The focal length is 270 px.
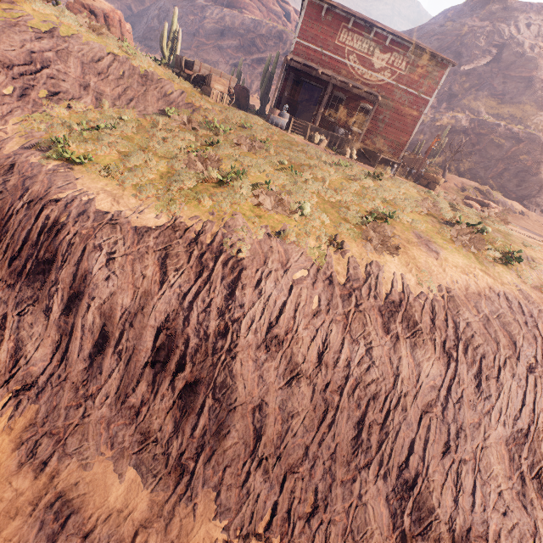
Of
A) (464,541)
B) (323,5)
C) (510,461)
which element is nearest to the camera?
(464,541)

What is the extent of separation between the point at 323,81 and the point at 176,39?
13387mm

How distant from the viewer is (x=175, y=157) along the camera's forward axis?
972cm

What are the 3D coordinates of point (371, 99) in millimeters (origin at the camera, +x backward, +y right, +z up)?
(-16766, 6156, 10609)

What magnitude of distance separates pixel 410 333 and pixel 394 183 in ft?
29.9

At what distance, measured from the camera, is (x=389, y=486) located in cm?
634

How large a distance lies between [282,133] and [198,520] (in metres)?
15.9

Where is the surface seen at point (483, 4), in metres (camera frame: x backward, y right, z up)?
(-46.62, 36.35, 45.82)

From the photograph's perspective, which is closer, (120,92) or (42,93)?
(42,93)

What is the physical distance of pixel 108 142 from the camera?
9.34 metres

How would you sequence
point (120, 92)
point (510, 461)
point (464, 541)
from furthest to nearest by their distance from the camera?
point (120, 92) → point (510, 461) → point (464, 541)

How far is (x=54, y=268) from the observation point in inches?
261

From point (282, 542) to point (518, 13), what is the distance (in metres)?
70.7

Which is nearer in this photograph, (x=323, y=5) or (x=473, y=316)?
(x=473, y=316)

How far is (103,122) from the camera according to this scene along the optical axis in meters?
10.8

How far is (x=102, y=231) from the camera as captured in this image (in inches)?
265

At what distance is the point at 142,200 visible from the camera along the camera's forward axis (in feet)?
25.4

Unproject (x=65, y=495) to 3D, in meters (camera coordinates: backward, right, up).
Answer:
(-5.63, -4.27, -4.64)

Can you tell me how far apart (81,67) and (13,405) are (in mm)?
12912

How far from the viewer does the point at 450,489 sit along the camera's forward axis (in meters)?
6.40

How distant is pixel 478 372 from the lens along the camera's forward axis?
703cm

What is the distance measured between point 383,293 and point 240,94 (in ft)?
65.7

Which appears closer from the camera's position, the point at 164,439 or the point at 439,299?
the point at 164,439
